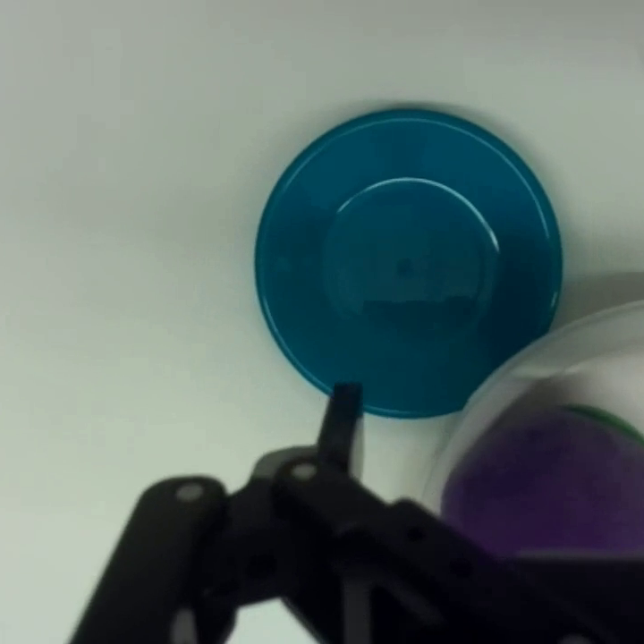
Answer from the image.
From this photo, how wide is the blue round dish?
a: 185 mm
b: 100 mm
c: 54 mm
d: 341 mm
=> b
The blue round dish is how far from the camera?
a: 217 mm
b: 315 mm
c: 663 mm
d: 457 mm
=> a
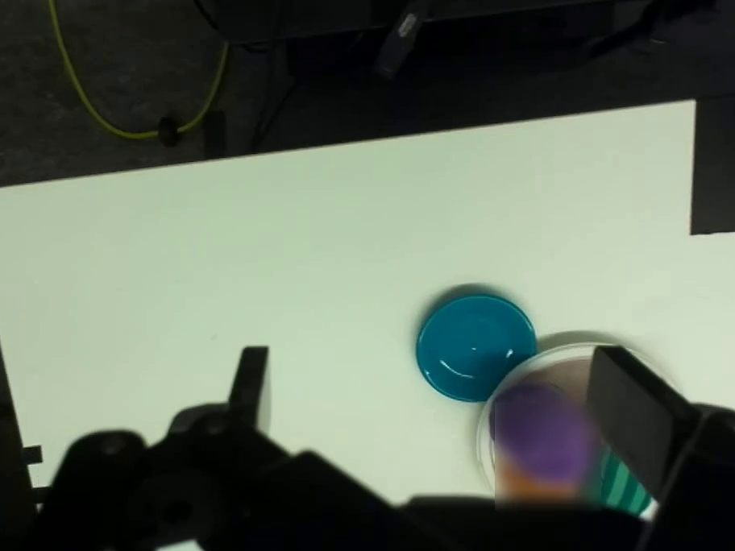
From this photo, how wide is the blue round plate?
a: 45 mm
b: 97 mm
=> b
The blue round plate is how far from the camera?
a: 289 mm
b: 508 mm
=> b
